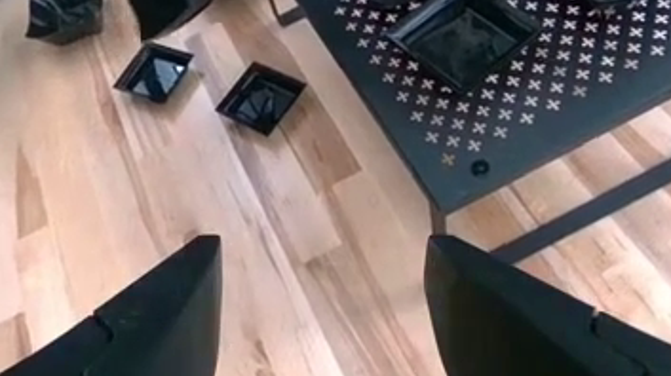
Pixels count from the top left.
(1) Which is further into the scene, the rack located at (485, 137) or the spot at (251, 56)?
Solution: The spot at (251, 56).
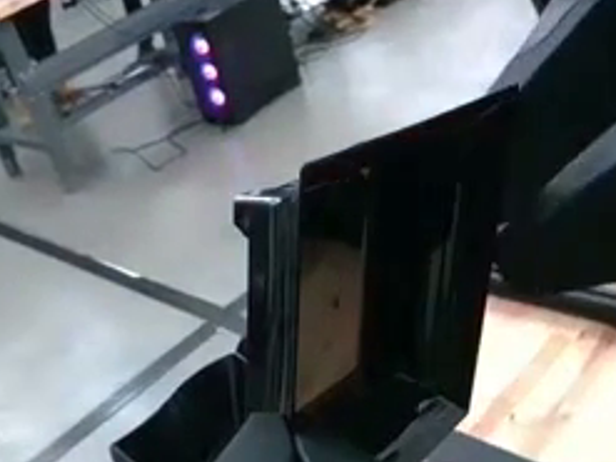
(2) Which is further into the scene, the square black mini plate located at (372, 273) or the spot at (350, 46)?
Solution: The spot at (350, 46).
